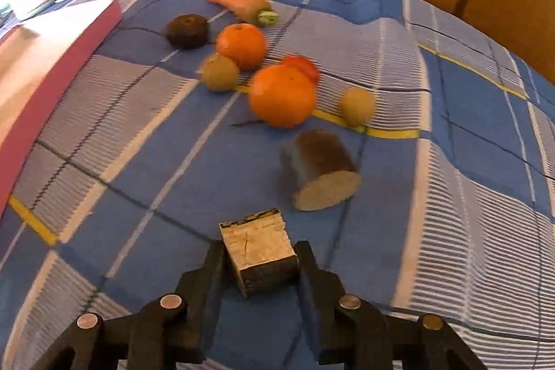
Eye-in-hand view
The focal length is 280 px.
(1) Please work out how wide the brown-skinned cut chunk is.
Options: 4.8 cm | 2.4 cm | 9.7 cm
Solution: 2.4 cm
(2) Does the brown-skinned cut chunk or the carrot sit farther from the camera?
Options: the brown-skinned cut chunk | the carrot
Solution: the carrot
